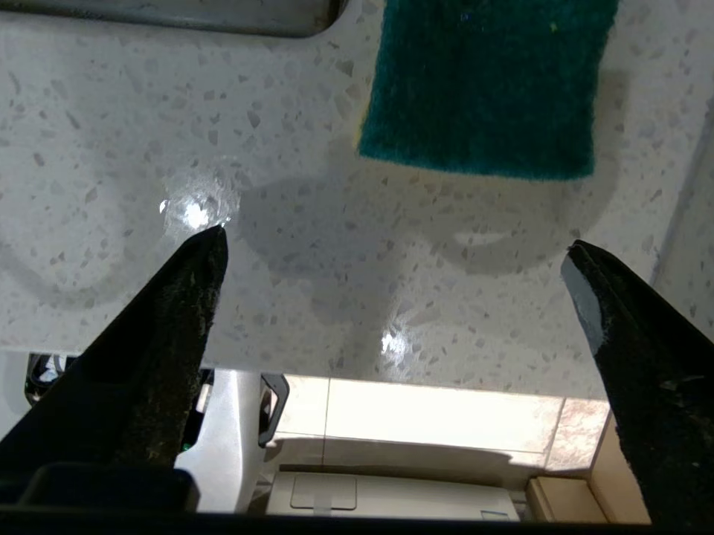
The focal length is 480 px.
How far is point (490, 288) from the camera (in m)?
0.150
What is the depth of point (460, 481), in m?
1.191
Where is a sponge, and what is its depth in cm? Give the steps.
Location: (486, 90)
Edges: (375, 70), (595, 92)
Apparent span = sqrt((595 - 375)**2 + (92 - 70)**2) = 221 px
Real span ~ 5.7 cm
Distance from the camera = focal length * real span / apparent span = 480 * 5.7 / 221 = 12.4 cm
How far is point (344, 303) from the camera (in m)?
0.153
